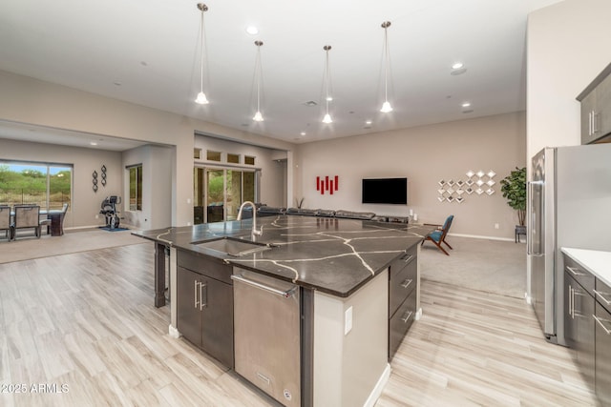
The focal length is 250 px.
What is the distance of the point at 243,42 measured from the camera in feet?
11.3

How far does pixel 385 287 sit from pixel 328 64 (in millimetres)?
3606

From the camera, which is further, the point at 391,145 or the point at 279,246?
the point at 391,145

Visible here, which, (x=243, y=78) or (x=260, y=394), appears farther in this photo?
(x=243, y=78)

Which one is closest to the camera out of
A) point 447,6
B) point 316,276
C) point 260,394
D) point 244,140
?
point 316,276

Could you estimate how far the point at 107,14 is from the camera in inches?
114

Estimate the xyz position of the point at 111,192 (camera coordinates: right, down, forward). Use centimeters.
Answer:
(-730, -43, 956)

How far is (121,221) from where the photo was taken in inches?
375

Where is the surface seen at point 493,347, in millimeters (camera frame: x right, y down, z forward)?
(1583, 1216, 2148)

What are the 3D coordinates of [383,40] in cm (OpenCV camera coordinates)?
(103, -217, 339)

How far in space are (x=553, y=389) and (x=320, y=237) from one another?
6.17 ft

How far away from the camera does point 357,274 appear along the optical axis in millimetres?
1344

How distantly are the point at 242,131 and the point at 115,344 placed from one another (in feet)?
23.0

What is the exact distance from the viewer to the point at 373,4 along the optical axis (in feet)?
9.04

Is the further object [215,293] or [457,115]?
[457,115]

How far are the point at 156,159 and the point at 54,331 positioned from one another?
6.10m

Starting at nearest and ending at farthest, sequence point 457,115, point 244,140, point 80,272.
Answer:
point 80,272 < point 457,115 < point 244,140

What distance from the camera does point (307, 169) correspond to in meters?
10.2

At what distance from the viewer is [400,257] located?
1.96m

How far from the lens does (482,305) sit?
2.92m

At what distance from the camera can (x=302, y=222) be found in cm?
338

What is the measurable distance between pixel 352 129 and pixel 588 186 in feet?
21.7

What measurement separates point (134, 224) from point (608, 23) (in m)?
11.1
